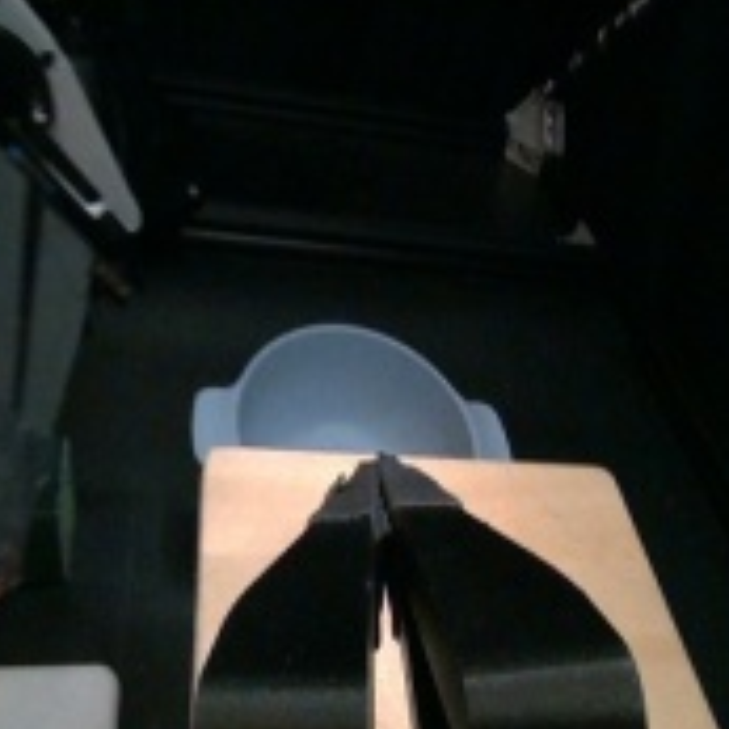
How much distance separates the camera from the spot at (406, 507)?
Close to 11.3 centimeters.

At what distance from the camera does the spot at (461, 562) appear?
9.5 centimeters.

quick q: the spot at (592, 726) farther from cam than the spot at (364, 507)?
No.

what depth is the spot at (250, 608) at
About 8.5 centimeters.

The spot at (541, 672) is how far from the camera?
That's 7.3 centimeters.

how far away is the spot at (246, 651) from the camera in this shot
It's about 7.7 centimeters away.

